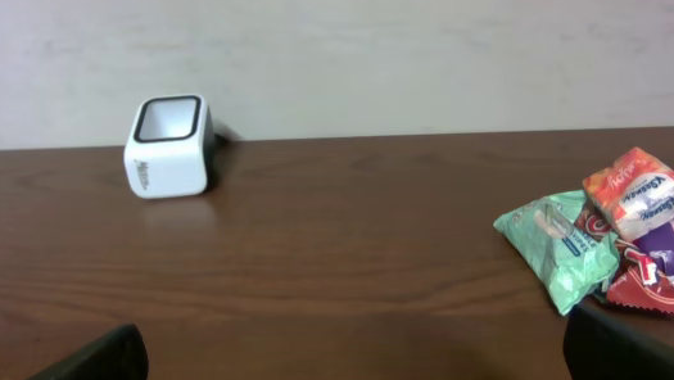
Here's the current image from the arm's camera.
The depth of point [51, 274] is 38.1 cm.
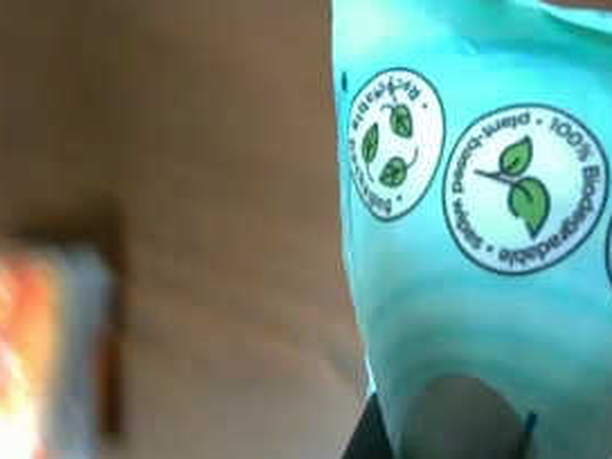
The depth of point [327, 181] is 24.3 cm.
